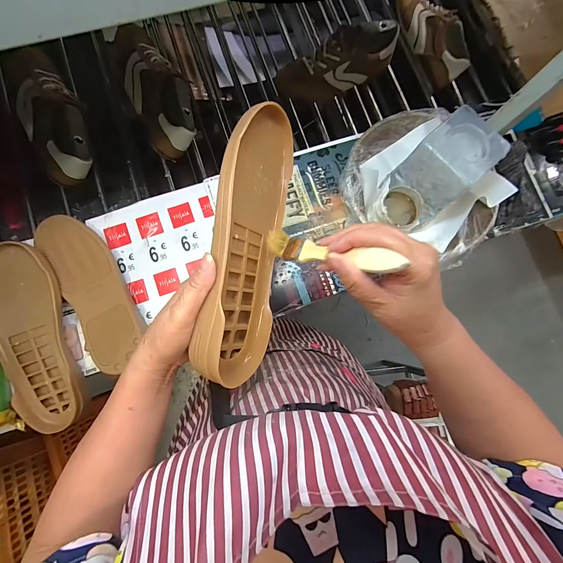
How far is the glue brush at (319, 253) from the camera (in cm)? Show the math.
Opposite edges: (266, 241), (406, 267)
Actual size parallel to the image plane: about 12.7 cm
Size in the image = sqrt((406 - 266)^2 + (267 - 241)^2) = 142 px
Focal length: about 290 px
Depth = focal length * actual size / size in the image = 290 * 12.7 / 142 = 25.9 cm
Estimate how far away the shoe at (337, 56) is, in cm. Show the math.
Opposite edges: (280, 96), (398, 25)
Actual size parallel to the image plane: about 27.3 cm
Size in the image = sqrt((398 - 280)^2 + (96 - 25)^2) = 138 px
Depth = focal length * actual size / size in the image = 290 * 27.3 / 138 = 57.4 cm
